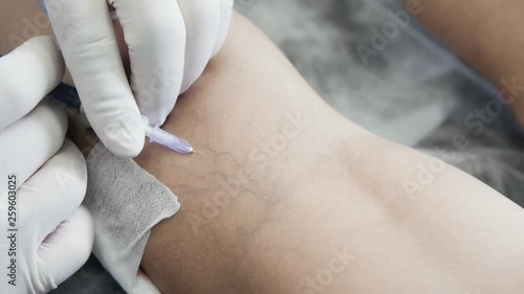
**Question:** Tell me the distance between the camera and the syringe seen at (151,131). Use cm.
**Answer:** about 48.0 cm

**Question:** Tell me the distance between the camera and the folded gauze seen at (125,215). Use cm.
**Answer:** about 47.6 cm

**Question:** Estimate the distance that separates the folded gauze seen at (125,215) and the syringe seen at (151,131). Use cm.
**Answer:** about 4.8 cm

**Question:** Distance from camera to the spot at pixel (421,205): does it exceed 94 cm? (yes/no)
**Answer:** no

